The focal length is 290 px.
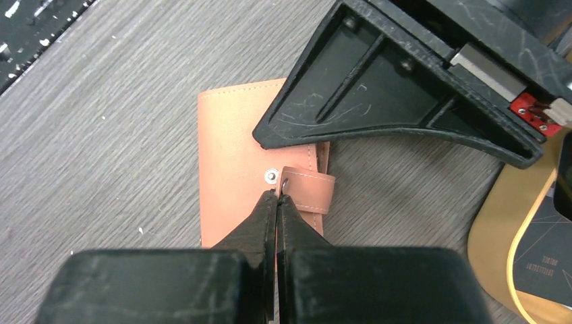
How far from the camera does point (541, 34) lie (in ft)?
0.349

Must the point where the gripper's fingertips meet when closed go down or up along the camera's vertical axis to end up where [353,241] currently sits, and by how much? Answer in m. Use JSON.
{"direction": "down", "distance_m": 0.031}

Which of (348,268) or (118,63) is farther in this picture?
(118,63)

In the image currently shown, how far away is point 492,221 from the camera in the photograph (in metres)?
0.168

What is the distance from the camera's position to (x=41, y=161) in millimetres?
192

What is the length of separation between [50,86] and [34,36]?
0.034m

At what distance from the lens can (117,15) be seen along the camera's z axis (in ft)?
0.619

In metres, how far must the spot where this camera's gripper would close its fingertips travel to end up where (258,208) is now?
0.030

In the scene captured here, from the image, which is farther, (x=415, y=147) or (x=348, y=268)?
(x=415, y=147)

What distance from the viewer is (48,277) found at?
19.4 centimetres

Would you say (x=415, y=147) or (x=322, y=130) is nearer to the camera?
(x=322, y=130)

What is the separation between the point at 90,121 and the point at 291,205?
0.504 feet

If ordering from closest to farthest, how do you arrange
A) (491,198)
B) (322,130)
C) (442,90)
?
(442,90) → (322,130) → (491,198)

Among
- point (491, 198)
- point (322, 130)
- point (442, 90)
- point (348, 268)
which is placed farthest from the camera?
point (491, 198)

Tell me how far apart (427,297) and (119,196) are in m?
0.203

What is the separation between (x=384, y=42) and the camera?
11.6 centimetres

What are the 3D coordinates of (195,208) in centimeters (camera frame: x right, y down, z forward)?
(-5.7, 2.8, 19.2)

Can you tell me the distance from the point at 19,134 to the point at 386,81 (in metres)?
0.230

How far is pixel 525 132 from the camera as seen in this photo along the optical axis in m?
0.108

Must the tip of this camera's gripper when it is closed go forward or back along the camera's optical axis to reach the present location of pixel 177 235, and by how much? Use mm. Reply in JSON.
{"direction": "forward", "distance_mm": 43}

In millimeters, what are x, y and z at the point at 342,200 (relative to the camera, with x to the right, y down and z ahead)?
(39, 22, 190)

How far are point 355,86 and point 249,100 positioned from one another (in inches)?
2.18

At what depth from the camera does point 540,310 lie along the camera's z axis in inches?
6.74

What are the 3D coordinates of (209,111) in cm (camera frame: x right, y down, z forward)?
(-4.0, -2.9, 15.9)

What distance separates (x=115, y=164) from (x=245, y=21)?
0.127 meters

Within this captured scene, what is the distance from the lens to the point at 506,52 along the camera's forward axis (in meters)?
0.099

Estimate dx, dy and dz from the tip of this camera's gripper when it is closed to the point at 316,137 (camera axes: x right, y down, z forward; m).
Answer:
(0.019, -0.032, -0.007)
